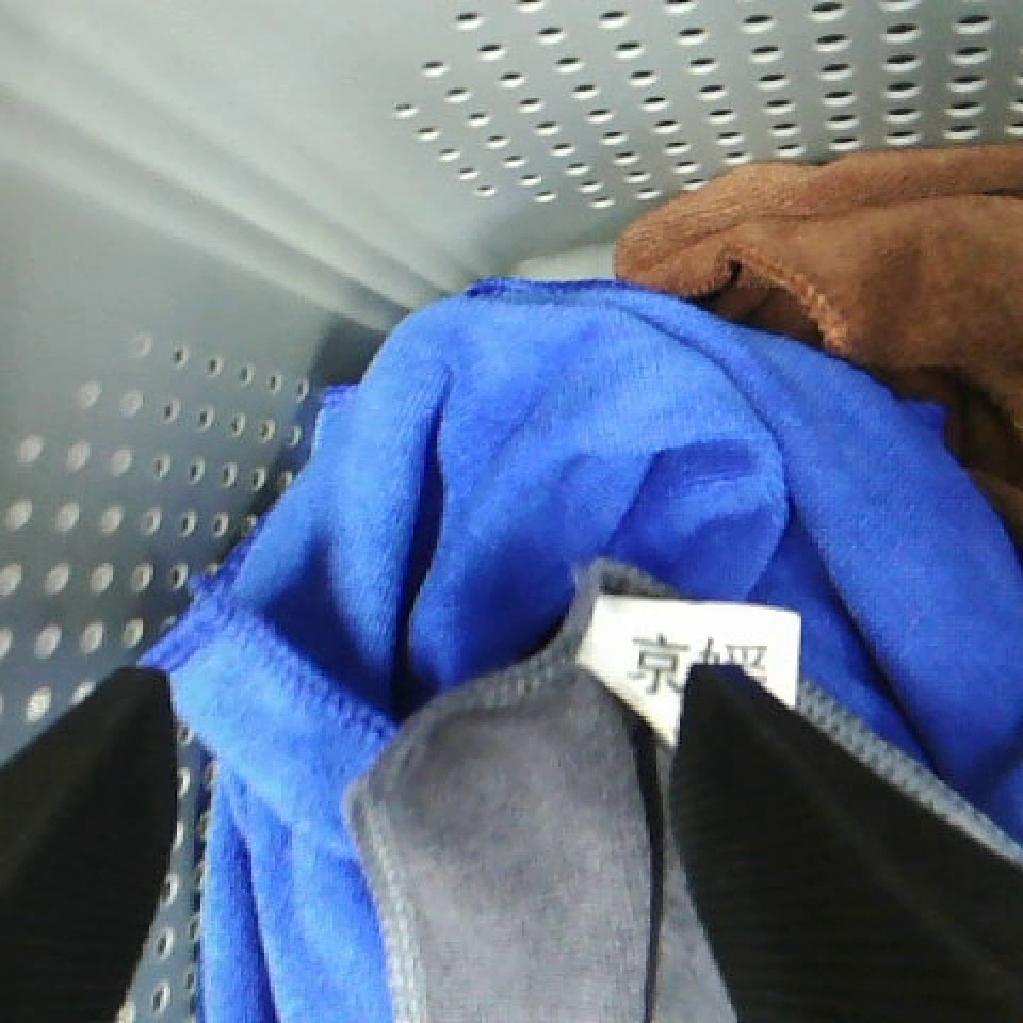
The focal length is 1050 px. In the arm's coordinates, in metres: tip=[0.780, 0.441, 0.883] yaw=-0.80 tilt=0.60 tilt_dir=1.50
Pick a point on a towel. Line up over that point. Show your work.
Towel: at (512, 853)
Going straight down, the gripper lands at: (522, 699)
Gap right in the image ≈ -0.006 m
Gap up in the image ≈ -0.026 m
Image right, in the arm's axes = (cos(yaw), sin(yaw)) = (cos(-0.80), sin(-0.80)) = (0.697, -0.717)
Image up, in the arm's axes = (-sin(yaw), cos(yaw)) = (0.717, 0.697)
Move = gap right × image right + gap up × image up = -0.006 × (0.697, -0.717) + (-0.026) × (0.717, 0.697) = (-0.023, -0.014) m
Target = tip + move = (0.780, 0.441) + (-0.023, -0.014) = (0.757, 0.427) m
Length of the move = √((-0.023)² + (-0.014)²) = 0.027 m
Lined up before the move (within 0.02 m)? 0.027 ≥ 0.02, so no
